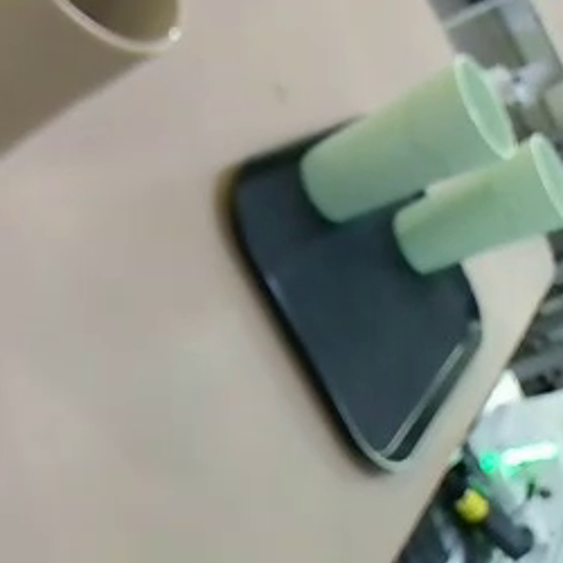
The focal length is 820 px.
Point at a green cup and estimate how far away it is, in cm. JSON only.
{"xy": [447, 127], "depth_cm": 59.0}
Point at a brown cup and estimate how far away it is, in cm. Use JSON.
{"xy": [66, 37], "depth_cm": 25.2}
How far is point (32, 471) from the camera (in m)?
0.367
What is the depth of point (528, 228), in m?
0.734
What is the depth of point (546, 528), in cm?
120.9
